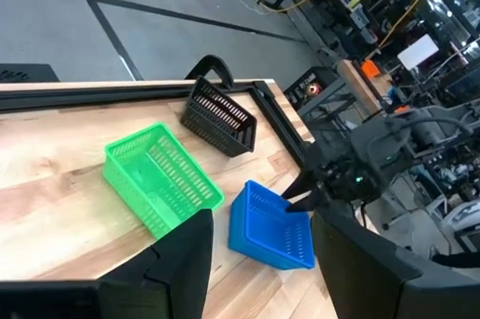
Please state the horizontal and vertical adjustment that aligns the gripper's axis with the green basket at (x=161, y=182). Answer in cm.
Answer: left: 12.6 cm and down: 12.1 cm
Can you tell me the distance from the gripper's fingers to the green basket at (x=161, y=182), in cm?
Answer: 37.8 cm
